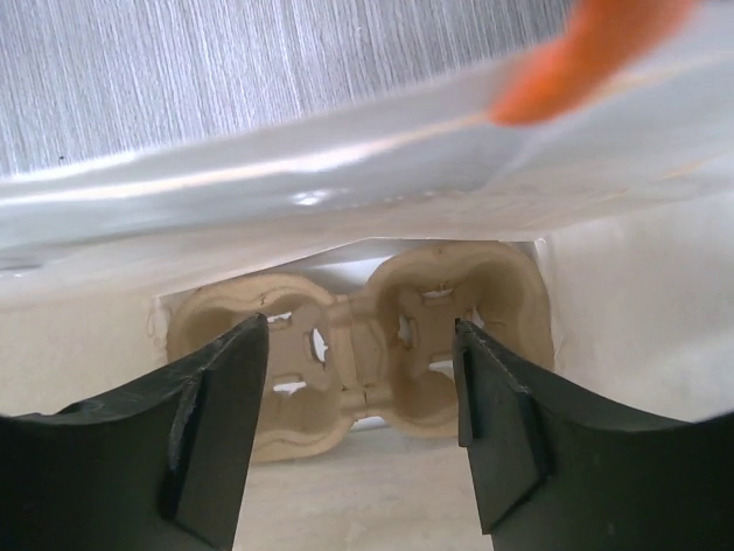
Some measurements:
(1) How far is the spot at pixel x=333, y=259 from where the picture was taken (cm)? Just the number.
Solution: 29.7
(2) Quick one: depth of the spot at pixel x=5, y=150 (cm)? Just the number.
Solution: 30.5
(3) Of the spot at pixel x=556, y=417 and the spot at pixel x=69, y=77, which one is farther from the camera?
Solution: spot at pixel x=69, y=77
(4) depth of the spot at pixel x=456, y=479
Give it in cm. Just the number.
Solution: 21.0
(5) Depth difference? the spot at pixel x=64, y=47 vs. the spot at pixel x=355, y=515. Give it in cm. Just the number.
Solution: 10.9
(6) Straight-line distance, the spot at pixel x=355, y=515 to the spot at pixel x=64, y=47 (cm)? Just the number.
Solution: 33.9
